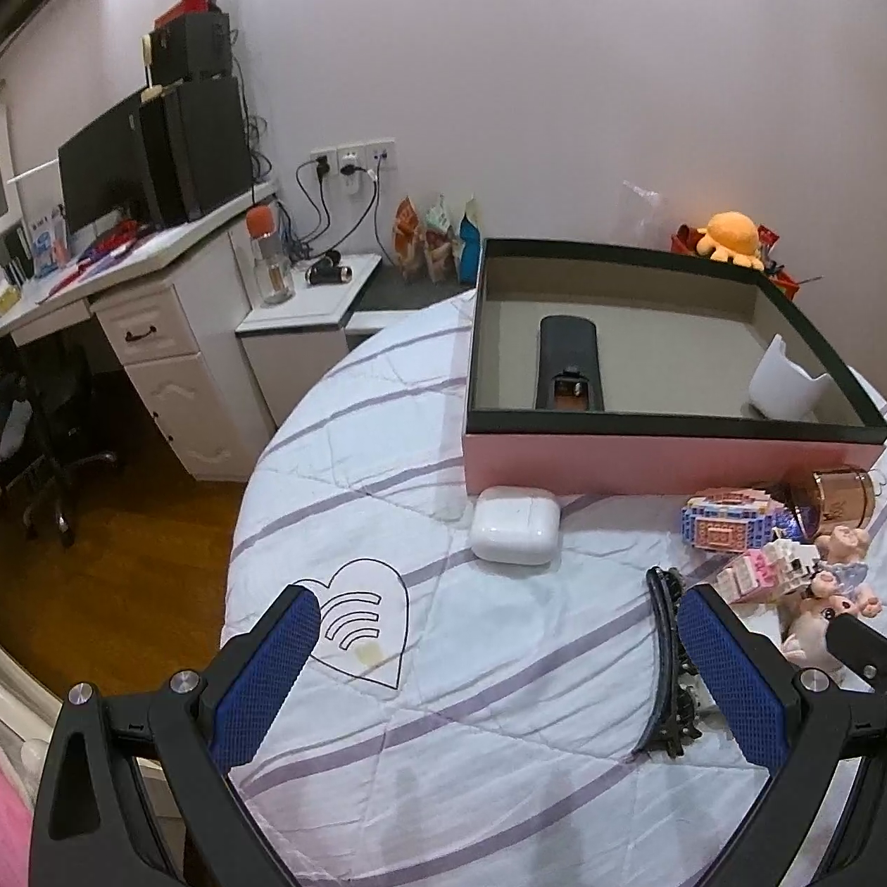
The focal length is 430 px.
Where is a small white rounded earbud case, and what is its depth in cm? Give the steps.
Location: (514, 526)
Edge pixels: (473, 521), (558, 529)
Size in the image = √((558 - 473)² + (529 - 521)²) = 85 px
Actual size ≈ 4.2 cm
Distance from the camera = focal length · actual size / size in the image = 430 · 4.2 / 85 = 21.2 cm
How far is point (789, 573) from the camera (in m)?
0.163
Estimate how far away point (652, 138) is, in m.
0.837
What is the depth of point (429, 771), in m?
0.142
